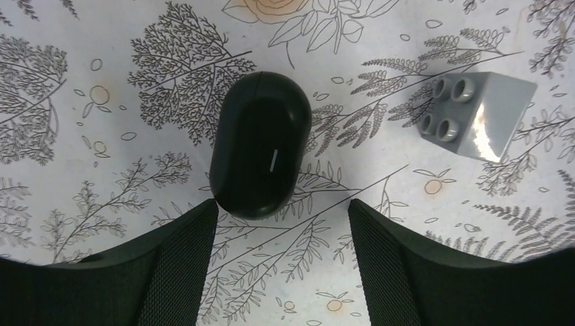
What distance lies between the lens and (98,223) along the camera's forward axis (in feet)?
0.514

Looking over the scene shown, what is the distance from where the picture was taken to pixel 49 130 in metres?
0.142

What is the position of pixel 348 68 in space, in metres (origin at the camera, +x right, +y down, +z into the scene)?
(0.027, -0.044, 0.132)

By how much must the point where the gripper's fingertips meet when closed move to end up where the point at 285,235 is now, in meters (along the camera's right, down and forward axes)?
(0.000, 0.019, 0.008)

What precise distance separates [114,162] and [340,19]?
0.421ft

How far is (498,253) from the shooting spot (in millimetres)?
159

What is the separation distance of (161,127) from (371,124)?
0.102 metres

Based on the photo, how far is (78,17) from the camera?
12.8 centimetres

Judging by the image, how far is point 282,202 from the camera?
129 millimetres

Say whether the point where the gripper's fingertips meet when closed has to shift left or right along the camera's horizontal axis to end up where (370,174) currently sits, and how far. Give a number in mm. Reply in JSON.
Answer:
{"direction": "right", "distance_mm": 43}

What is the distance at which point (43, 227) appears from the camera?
15.8 cm

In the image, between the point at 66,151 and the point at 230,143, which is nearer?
the point at 230,143

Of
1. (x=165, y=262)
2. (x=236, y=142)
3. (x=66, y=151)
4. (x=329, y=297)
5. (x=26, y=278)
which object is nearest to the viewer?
(x=26, y=278)

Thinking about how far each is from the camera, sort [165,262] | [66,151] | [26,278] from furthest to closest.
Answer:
[66,151]
[165,262]
[26,278]

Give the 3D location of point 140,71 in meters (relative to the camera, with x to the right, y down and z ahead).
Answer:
(-0.069, -0.044, 0.134)

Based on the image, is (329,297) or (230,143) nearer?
(230,143)

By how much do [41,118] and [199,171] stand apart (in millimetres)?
80

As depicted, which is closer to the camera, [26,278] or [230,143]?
[26,278]

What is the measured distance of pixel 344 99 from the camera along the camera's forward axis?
0.448ft

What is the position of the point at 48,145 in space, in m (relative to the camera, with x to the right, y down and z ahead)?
(-0.121, -0.011, 0.144)

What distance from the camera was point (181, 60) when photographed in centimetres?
13.2

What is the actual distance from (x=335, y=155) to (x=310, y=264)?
63mm

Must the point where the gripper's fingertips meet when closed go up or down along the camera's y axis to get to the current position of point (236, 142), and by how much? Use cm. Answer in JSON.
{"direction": "up", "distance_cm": 2.8}

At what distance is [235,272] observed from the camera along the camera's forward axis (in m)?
0.164

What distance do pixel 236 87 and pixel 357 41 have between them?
0.190 ft

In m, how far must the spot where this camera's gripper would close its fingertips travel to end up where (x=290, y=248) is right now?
0.029
